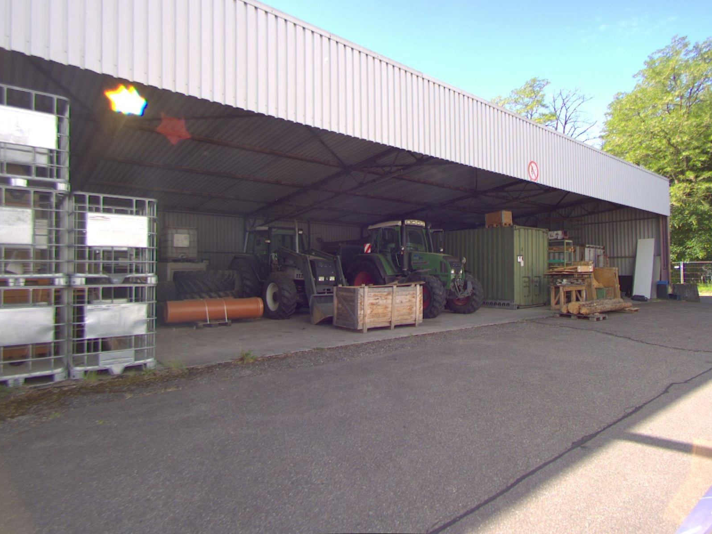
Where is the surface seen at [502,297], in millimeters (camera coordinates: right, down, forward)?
(5306, 1068, 15761)

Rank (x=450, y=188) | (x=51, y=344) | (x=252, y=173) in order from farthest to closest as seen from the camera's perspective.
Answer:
1. (x=450, y=188)
2. (x=252, y=173)
3. (x=51, y=344)

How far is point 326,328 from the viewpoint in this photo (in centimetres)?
1037

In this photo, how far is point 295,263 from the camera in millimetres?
12681

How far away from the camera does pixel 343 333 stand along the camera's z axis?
9338 millimetres

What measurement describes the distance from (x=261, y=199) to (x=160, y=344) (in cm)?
1222

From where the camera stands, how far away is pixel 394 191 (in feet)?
66.0

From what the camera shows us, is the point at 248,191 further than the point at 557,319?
Yes

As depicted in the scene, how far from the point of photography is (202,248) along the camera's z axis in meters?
21.1

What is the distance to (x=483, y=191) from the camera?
20067mm

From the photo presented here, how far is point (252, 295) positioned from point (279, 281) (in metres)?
2.20

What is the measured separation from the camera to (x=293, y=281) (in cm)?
1337

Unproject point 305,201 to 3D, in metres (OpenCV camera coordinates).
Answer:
(-2.38, -2.98, 20.97)

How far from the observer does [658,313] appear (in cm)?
1323

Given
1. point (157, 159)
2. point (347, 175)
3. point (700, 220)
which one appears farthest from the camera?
point (700, 220)

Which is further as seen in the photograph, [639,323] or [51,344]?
[639,323]

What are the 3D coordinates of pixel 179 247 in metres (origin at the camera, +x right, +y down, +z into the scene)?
(-5.95, -0.63, 15.14)

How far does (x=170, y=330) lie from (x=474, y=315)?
26.7ft

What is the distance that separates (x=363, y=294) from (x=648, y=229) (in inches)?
738

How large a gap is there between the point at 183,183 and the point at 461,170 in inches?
423

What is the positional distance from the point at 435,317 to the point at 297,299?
398cm

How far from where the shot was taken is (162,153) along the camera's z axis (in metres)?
13.9

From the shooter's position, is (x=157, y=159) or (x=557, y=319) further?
(x=157, y=159)
